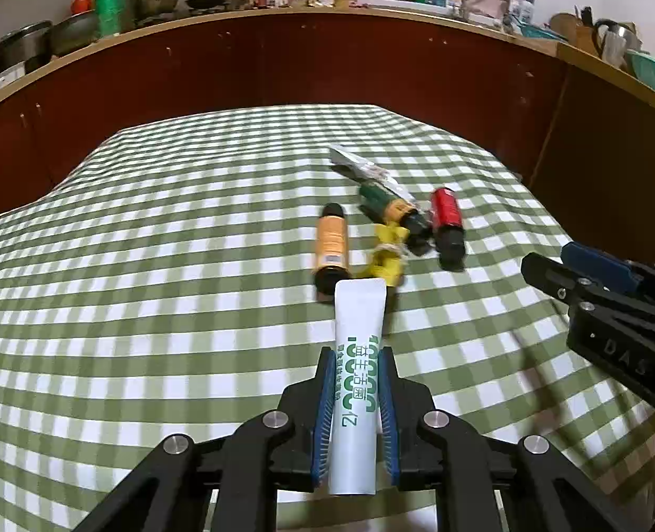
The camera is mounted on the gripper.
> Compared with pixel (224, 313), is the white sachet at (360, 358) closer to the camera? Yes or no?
Yes.
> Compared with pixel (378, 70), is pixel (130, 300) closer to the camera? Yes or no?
Yes.
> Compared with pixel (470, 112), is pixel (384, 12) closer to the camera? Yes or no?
Yes.
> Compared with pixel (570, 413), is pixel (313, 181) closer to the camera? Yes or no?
No.
